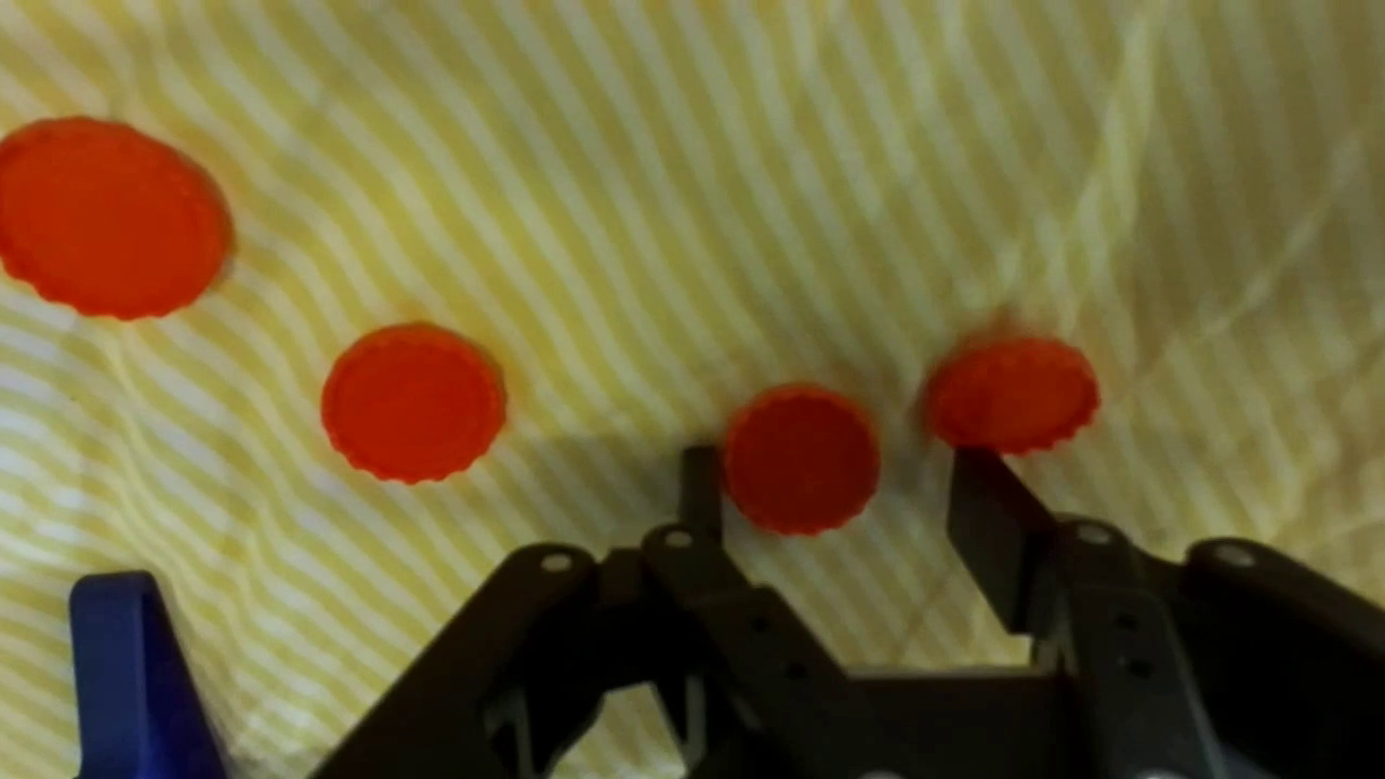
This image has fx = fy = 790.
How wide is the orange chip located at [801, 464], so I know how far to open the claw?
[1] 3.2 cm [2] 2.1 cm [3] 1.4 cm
[1] 3.2 cm
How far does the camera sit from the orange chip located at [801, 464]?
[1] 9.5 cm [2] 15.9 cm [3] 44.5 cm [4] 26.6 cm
[2] 15.9 cm
